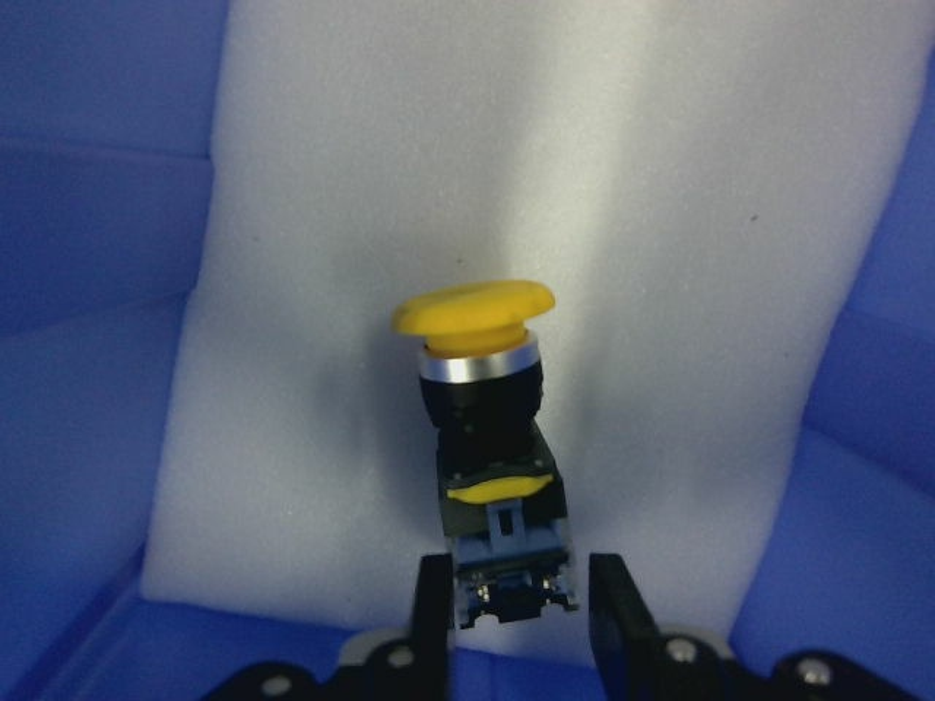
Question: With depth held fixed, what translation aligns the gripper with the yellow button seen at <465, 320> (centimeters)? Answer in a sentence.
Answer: The offset is 1.3 centimeters to the left and 6.5 centimeters up.

